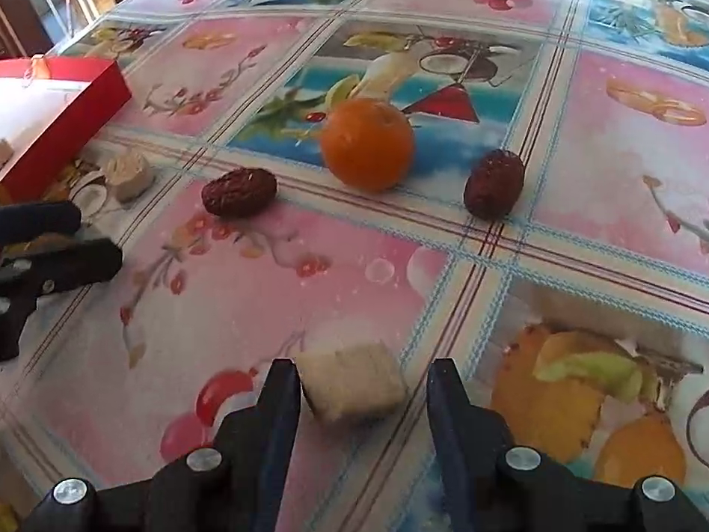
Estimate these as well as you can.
**With the camera turned upside down around its lens axis, which side of the beige block located at <357, 382> would the dried red date located at <237, 194> be on, right or left?**
Right

**Sweeping the dried red date located at <237, 194> closer to the beige block located at <357, 382>: fingers go on which side of the dried red date located at <237, 194>, left or right, in the camera view?**
Left

**Compared with the dried red date located at <237, 194>, does the beige block located at <357, 382> need the focus ring turned more toward minimum focus?**
Yes

